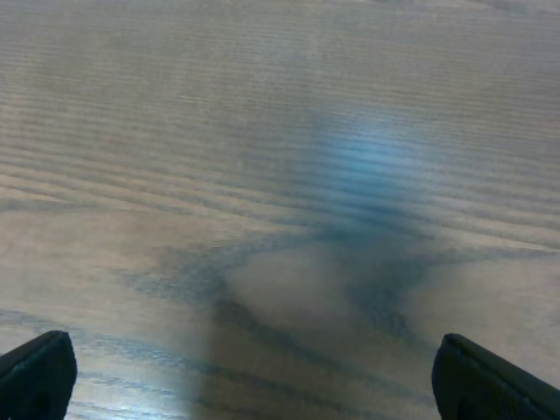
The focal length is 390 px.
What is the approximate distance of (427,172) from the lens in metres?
0.23

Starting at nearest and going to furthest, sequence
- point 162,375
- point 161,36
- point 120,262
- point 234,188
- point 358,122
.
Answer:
point 162,375
point 120,262
point 234,188
point 358,122
point 161,36

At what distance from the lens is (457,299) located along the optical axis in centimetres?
20.2

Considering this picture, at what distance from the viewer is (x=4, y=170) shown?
0.22 metres

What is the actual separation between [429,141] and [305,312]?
0.13m

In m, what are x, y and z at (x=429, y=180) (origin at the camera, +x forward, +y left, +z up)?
(0.228, -0.084, 0.016)

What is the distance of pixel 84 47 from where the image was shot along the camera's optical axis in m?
0.26

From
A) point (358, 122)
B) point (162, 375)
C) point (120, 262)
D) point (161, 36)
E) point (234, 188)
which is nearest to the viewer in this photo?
point (162, 375)

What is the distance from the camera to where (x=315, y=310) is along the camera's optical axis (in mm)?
196

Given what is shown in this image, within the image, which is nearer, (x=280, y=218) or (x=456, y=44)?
(x=280, y=218)

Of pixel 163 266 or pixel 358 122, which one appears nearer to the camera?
pixel 163 266

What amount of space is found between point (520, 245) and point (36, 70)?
31.2cm

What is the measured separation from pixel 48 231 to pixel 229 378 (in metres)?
0.12

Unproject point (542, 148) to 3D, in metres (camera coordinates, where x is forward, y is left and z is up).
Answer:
(0.241, -0.153, 0.036)

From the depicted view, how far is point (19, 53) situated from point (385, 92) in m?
0.25

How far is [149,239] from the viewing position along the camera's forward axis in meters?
0.21

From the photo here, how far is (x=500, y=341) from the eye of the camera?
194mm

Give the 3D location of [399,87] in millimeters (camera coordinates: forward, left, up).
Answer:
(255, -75, 77)

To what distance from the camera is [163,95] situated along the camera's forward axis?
0.807 feet

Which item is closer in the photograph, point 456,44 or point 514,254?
point 514,254

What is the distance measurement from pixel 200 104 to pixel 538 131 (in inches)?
8.09

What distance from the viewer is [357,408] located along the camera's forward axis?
7.06 inches

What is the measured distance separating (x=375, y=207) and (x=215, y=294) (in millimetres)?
98
